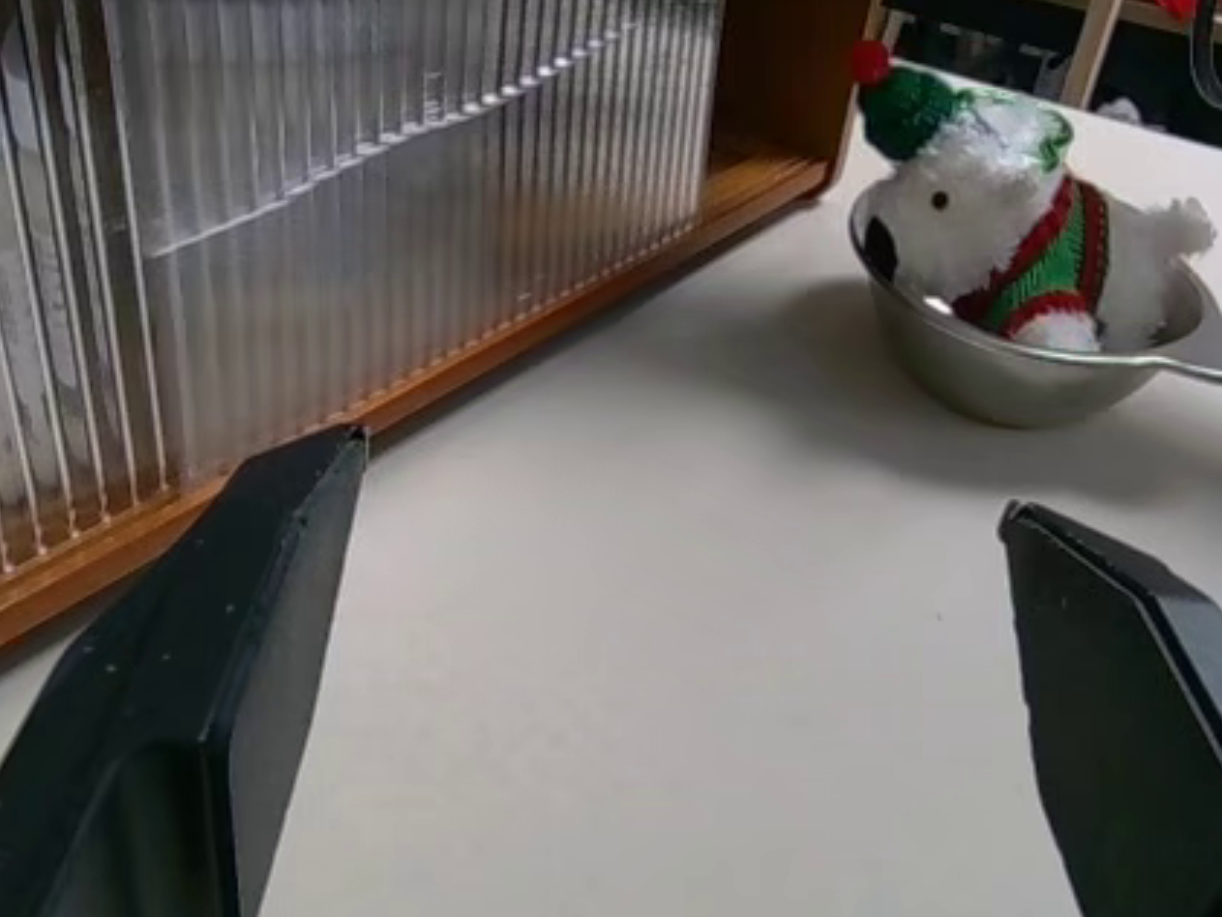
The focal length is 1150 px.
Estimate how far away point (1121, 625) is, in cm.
8.8
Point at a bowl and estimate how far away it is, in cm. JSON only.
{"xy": [991, 381], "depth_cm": 35.1}
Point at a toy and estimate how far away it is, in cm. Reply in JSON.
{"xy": [985, 224], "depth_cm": 35.6}
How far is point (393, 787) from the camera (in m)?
0.227
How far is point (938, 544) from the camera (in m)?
0.314
